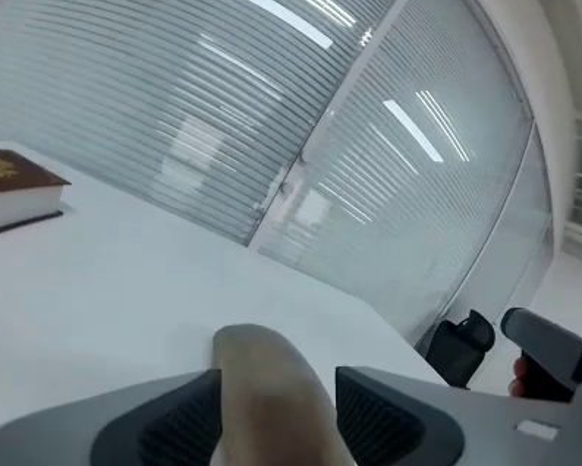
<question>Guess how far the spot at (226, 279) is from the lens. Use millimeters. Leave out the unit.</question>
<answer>364</answer>
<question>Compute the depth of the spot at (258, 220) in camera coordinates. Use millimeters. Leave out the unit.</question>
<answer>606</answer>
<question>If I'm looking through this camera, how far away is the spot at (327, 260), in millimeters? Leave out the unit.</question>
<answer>719</answer>
